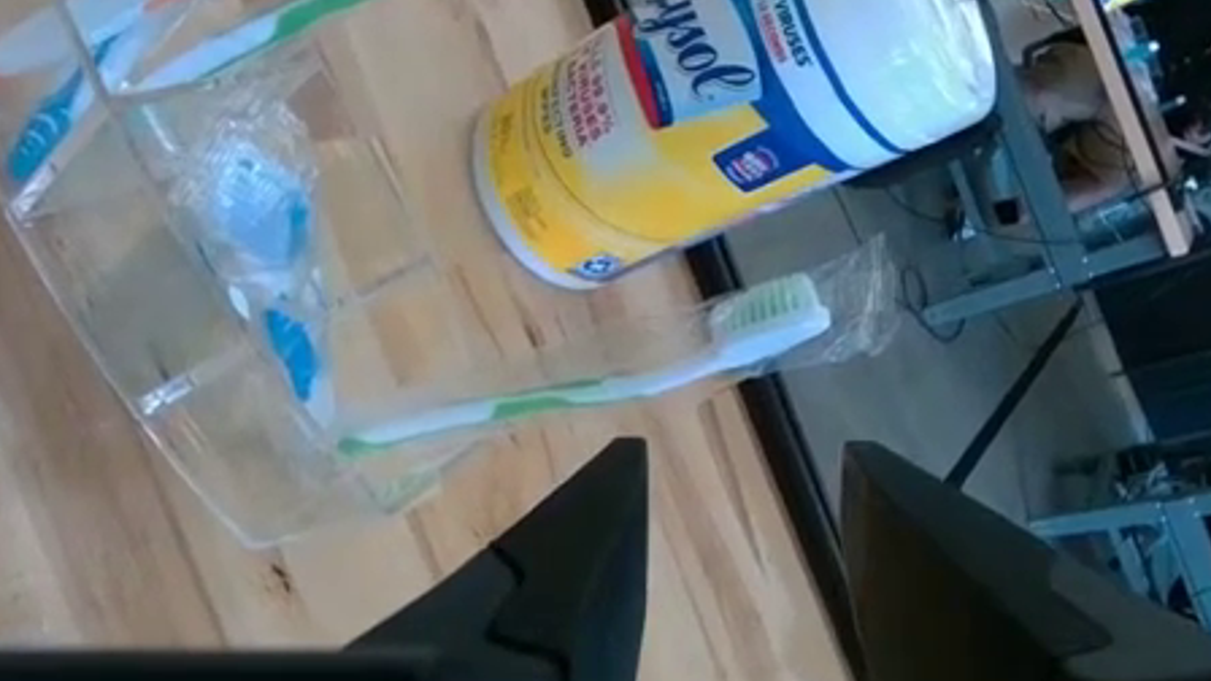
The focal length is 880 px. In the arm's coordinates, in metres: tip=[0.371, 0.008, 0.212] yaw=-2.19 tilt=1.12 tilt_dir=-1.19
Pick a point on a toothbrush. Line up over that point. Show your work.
Toothbrush: pixel (774, 317)
Where the gripper would land: (94, 650)
Gap right in the image ≈ 0.066 m
Gap up in the image ≈ 0.064 m
Image right, in the arm's axes = (cos(yaw), sin(yaw)) = (cos(-2.19), sin(-2.19)) = (-0.580, -0.814)
Image up, in the arm's axes = (-sin(yaw), cos(yaw)) = (0.814, -0.580)
Move = gap right × image right + gap up × image up = 0.066 × (-0.580, -0.814) + 0.064 × (0.814, -0.580) = (0.014, -0.091) m
New position = tip + move = (0.371, 0.008) + (0.014, -0.091) = (0.385, -0.083) m
Distance to move = √(0.014² + (-0.091)²) = 0.092 m
Lined up already (within 0.02 m)? 0.092 ≥ 0.02, so no
